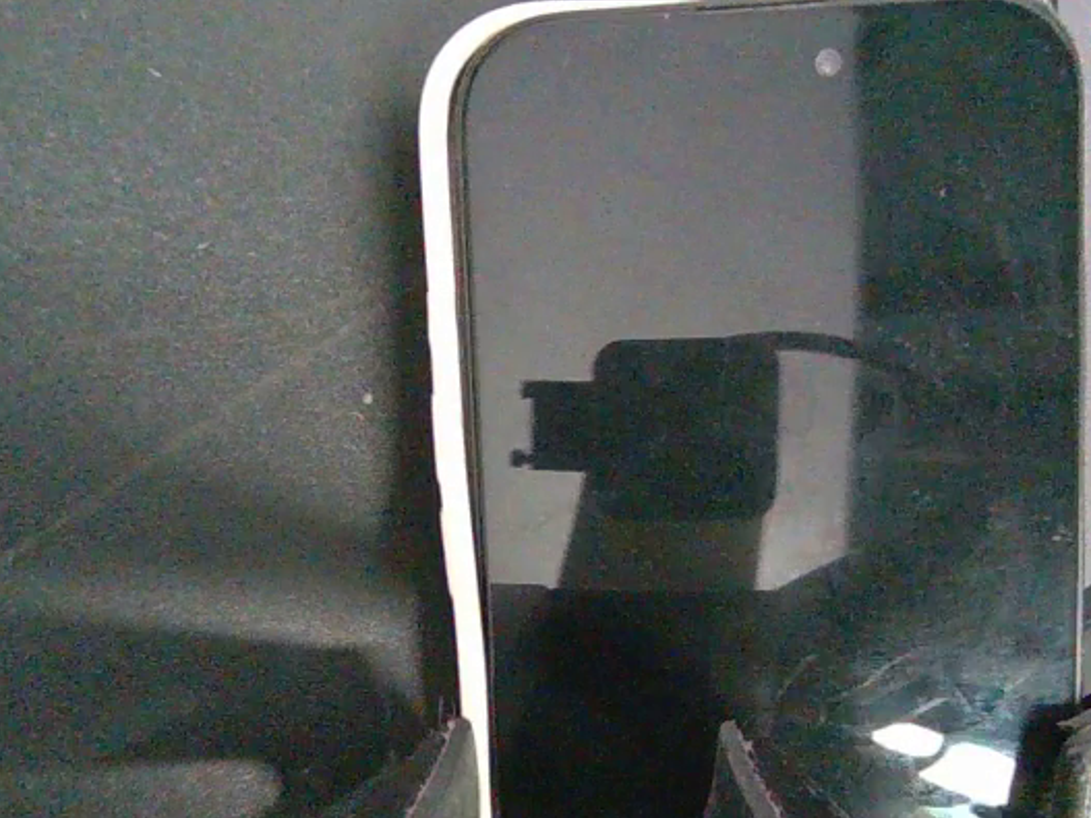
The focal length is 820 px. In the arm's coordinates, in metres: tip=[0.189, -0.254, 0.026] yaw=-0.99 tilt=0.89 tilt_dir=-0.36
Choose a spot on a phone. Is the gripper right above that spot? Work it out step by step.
Phone: pixel (756, 251)
Spot straight below the gripper: (595, 777)
Error right in the picture ≈ 0.010 m
Error up in the picture ≈ 0.061 m
Picture right, in the arm's axes = (cos(yaw), sin(yaw)) = (cos(-0.99), sin(-0.99)) = (0.549, -0.836)
Picture up, in the arm's axes = (-sin(yaw), cos(yaw)) = (0.836, 0.549)
Move = error right × picture right + error up × picture up = 0.010 × (0.549, -0.836) + 0.061 × (0.836, 0.549) = (0.056, 0.025) m
Target = tip + move = (0.189, -0.254) + (0.056, 0.025) = (0.245, -0.229) m
Distance to move = √(0.056² + 0.025²) = 0.061 m
Lined up (within 0.02 m)? 0.061 ≥ 0.02, so no
